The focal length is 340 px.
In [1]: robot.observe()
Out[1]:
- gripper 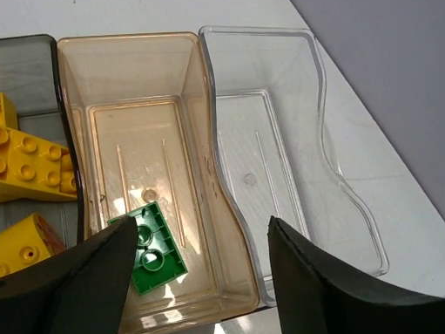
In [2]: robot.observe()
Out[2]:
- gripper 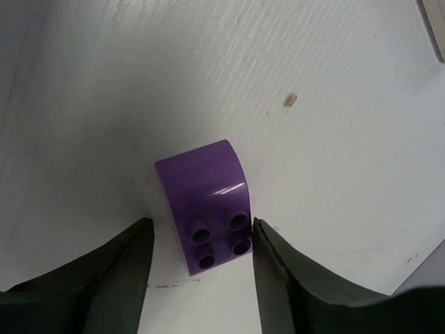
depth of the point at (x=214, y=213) About 5.2 inches.
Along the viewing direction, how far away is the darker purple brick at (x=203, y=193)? About 5.0 inches.
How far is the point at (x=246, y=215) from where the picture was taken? About 5.4 inches.
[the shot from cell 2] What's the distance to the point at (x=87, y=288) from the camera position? About 2.9 inches.
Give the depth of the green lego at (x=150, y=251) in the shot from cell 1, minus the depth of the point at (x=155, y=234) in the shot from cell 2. 1.8 inches.
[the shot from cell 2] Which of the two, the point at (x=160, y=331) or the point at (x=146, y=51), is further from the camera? The point at (x=160, y=331).
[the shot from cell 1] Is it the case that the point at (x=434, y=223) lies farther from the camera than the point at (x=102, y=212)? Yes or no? Yes.
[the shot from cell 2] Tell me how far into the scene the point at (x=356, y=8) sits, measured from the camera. About 5.3 inches.
